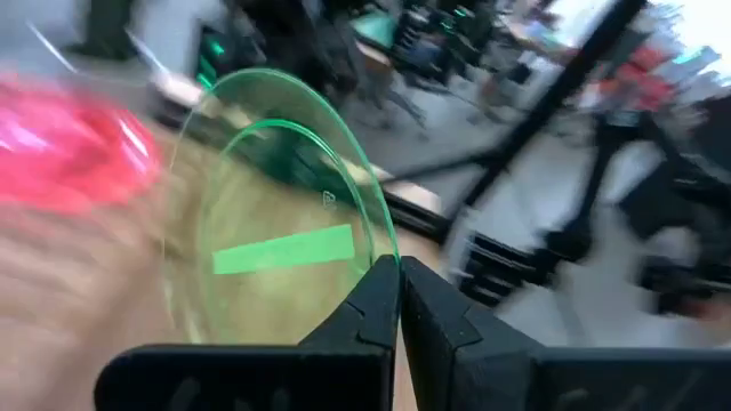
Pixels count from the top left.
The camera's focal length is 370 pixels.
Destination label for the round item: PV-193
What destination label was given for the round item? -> PV-193
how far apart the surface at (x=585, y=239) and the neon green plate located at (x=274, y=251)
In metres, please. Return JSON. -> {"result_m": 0.776}
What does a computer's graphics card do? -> It processes and renders the images that are shown on a screen.
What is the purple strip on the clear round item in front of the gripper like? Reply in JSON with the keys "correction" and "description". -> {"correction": "The strip is green, not purple.", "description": "A flat, solid light green band across the see-through disc"}
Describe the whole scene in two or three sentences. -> A black gripper at the bottom of the view is at the edge of a clear round item with green edges, above a tan surface. A blurry pinkish-red object is off to the left. The background is an out-of-focus room with black frames or stands and a pale floor.
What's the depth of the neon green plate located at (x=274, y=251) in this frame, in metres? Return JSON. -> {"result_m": 0.174}
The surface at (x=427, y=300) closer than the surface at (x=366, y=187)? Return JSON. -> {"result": true}
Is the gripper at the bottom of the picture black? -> Yes, it's black.
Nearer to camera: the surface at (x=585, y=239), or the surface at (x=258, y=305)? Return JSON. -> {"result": "surface at (x=258, y=305)"}
